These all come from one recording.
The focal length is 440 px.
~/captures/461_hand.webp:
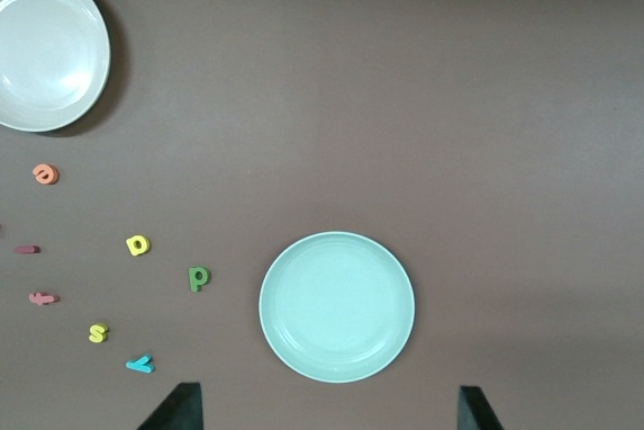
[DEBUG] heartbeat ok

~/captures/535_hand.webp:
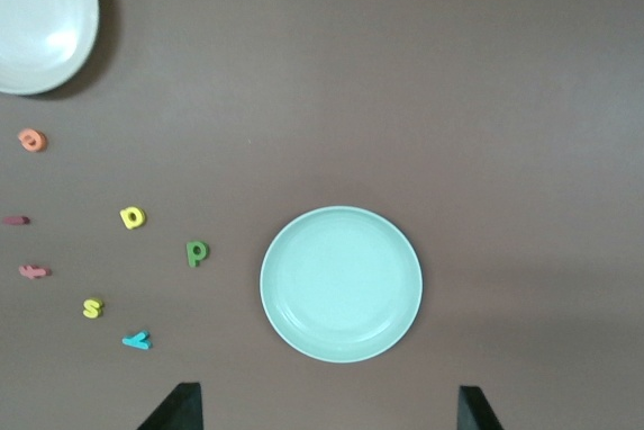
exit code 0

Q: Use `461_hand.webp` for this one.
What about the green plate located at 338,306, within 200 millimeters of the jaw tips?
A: No.
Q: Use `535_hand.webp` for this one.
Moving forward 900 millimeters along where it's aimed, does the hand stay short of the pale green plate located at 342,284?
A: No.
